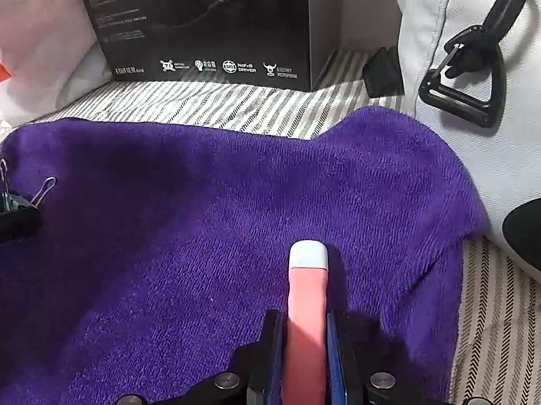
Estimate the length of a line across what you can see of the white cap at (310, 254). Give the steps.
Actual size: about 1.6 cm
Endpoints: (289, 253), (326, 255)
Size in pixels = sqrt((326 - 289)^2 + (255 - 253)^2) = 37 px
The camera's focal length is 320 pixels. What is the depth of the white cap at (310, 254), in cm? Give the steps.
Depth = focal length * actual size / size in pixels = 320 * 1.6 / 37 = 13.8 cm
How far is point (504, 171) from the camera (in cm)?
10.7
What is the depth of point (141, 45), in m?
0.211
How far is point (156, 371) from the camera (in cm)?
12.0
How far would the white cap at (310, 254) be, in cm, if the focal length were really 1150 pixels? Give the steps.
Depth = focal length * actual size / size in pixels = 1150 * 1.6 / 37 = 49.7 cm
